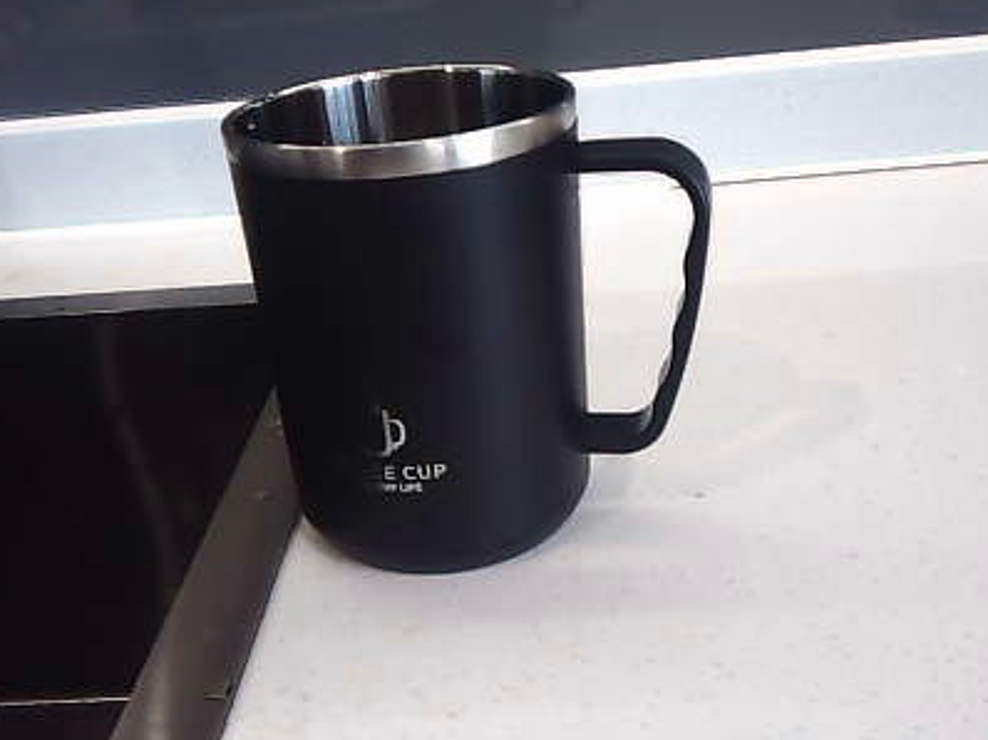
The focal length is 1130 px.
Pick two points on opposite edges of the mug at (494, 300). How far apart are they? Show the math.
Actual size ≈ 12.8 cm
Edge pixels: (446, 65), (544, 536)
Size in pixels = √((544 − 446)² + (536 − 65)²) = 481 px
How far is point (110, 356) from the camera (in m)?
0.476
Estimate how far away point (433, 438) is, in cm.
27.2
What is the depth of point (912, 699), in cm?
24.3
